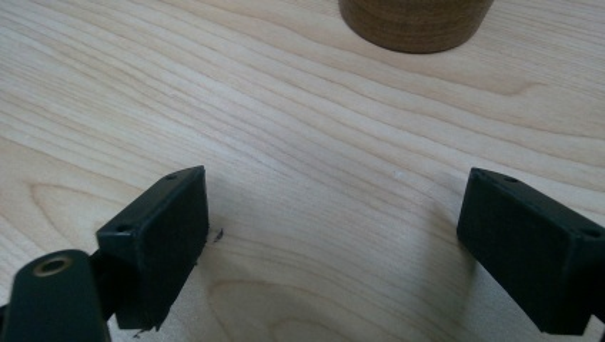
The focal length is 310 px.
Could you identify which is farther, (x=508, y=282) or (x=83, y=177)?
(x=83, y=177)

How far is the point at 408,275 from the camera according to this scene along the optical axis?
0.09 metres

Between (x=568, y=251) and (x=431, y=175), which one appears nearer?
(x=568, y=251)

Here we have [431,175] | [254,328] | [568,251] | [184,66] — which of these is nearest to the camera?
[568,251]

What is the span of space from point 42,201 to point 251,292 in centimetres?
8.0

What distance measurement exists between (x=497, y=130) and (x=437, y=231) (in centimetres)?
5.0

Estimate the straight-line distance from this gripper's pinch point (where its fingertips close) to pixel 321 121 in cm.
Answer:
2.7

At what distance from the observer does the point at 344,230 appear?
0.10 meters

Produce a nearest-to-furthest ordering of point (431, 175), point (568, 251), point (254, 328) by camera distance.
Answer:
1. point (568, 251)
2. point (254, 328)
3. point (431, 175)

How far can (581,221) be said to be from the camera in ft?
0.20

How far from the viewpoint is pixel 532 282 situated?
6.5 cm

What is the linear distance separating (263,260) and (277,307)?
0.01m

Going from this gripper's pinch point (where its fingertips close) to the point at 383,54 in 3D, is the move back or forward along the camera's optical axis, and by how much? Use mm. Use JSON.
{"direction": "forward", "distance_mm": 25}

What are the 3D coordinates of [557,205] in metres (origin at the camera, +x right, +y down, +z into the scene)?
(0.055, 0.008, 0.066)

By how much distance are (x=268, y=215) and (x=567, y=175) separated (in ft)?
0.35

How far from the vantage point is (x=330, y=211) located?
0.340 ft

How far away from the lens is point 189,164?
0.11 meters

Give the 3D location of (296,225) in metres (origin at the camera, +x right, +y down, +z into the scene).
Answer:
(-0.002, 0.018, 0.101)

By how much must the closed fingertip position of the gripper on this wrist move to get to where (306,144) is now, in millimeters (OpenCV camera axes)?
(-7, -16, 3)

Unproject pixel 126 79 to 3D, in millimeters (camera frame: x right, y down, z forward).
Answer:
(-75, -39, 132)

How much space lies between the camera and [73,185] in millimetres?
109

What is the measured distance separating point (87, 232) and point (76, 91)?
0.07 meters

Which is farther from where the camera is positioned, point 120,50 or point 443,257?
point 120,50

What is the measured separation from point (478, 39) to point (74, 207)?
0.586 ft

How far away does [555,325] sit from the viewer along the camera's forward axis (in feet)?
0.20

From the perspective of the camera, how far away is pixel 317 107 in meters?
0.12

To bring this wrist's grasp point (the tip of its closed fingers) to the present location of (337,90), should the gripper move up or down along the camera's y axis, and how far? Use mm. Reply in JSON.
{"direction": "up", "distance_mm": 40}
